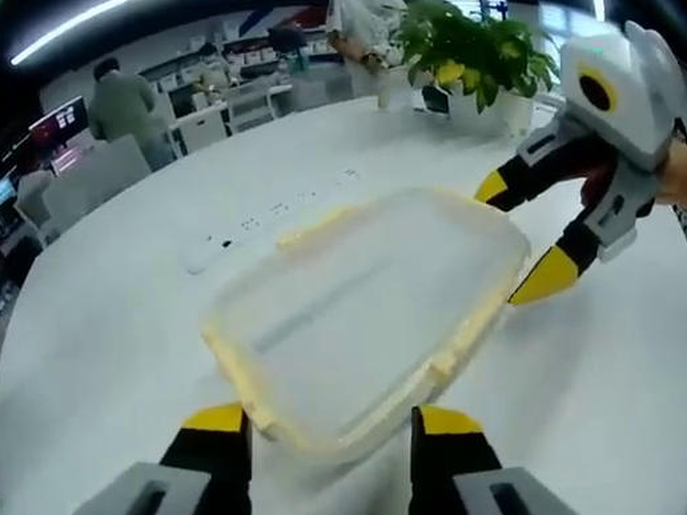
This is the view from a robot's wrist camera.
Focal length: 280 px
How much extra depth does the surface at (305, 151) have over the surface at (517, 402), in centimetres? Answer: 38.2 centimetres
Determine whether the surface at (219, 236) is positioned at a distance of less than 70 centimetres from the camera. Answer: Yes
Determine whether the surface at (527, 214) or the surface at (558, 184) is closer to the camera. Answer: The surface at (527, 214)
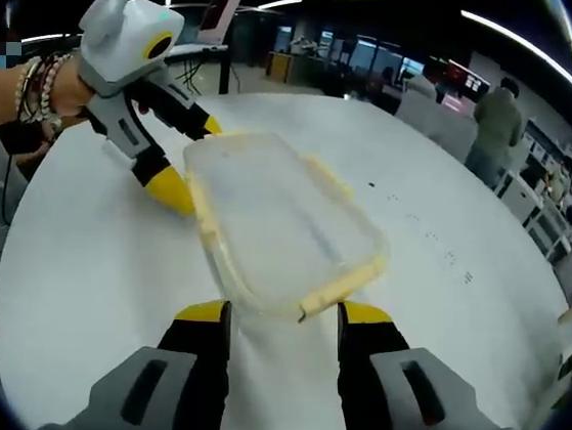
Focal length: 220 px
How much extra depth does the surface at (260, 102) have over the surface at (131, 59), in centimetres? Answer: 44.1 centimetres
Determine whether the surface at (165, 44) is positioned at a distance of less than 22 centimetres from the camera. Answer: Yes
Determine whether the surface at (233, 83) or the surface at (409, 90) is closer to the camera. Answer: The surface at (409, 90)
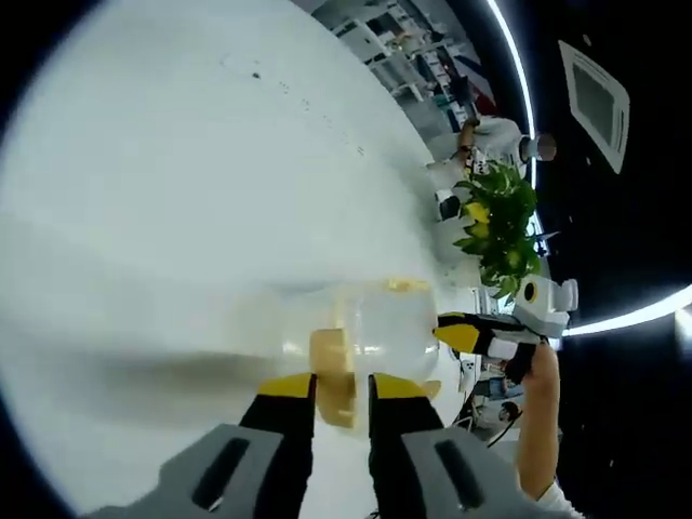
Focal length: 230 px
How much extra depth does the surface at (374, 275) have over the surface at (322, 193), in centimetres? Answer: 5.4 centimetres
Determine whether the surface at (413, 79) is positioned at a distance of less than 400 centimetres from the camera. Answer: Yes
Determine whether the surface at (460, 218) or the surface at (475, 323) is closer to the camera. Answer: The surface at (475, 323)
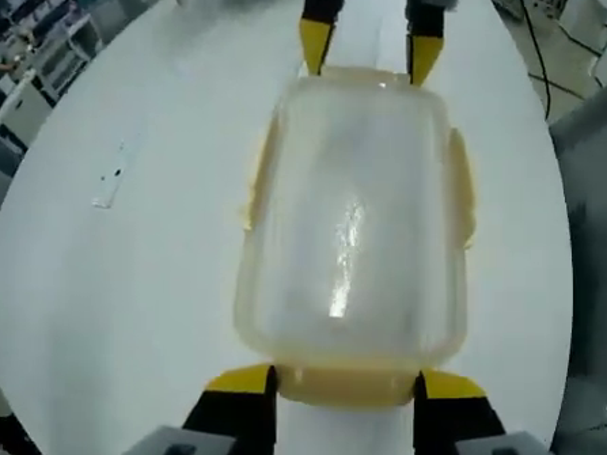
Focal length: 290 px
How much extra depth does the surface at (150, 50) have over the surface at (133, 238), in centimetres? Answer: 22.2 centimetres
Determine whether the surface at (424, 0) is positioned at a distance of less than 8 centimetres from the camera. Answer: No
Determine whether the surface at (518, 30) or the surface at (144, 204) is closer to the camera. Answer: The surface at (144, 204)
